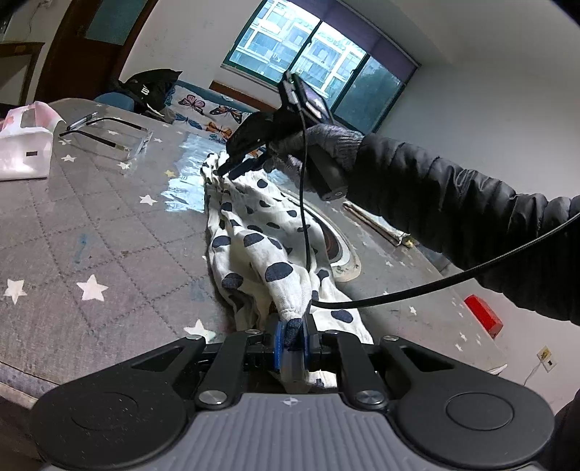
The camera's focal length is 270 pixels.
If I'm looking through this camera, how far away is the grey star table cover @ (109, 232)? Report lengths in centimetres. I'd say 21.6 centimeters.
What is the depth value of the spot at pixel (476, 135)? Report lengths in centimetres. It's about 185.0 centimeters away.
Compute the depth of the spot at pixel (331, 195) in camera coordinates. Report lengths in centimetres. Around 30.9 centimeters.
